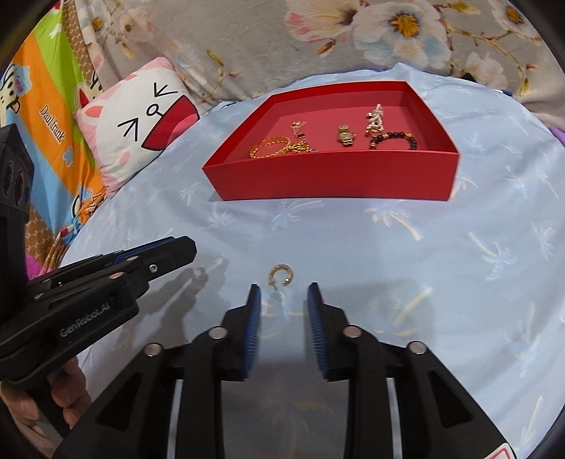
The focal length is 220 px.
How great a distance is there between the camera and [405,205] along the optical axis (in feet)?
0.545

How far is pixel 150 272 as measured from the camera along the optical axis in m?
0.104

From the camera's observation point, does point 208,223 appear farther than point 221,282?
Yes

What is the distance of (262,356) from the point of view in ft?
0.407

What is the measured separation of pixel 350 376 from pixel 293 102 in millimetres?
402

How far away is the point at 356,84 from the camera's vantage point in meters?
0.279

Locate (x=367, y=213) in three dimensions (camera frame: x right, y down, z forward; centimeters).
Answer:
(7.0, -2.0, 17.3)

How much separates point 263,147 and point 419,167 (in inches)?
8.88

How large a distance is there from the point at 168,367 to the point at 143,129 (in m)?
0.588

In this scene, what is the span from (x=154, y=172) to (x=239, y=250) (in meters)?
0.378

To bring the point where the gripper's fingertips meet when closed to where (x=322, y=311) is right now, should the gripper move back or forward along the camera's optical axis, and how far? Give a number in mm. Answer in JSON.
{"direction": "back", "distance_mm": 35}

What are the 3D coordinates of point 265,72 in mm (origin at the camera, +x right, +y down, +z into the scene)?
(-48, -430, 452)

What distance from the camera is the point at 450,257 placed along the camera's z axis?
12.4cm

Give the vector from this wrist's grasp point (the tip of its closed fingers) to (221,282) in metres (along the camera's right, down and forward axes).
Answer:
(-0.052, 0.000, 0.043)

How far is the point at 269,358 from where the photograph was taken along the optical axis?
4.80 inches

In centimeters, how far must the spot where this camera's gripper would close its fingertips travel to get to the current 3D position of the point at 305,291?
2.2

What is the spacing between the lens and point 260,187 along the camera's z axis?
8.30 inches

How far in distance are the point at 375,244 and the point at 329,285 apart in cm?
4.7

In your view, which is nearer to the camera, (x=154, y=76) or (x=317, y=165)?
(x=317, y=165)

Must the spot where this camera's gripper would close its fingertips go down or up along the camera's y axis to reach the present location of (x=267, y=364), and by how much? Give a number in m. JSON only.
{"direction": "down", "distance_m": 0.042}

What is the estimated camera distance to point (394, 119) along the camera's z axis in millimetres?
259

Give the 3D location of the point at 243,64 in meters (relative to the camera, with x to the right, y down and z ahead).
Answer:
(-0.105, -0.454, 0.433)

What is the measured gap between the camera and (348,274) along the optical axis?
144 mm

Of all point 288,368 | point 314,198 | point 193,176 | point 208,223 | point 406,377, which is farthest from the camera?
point 193,176

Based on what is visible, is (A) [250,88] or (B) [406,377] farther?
(A) [250,88]

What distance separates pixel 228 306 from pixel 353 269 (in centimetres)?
9.5

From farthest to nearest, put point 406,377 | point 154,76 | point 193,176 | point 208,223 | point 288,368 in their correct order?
point 154,76 > point 193,176 > point 208,223 > point 288,368 > point 406,377
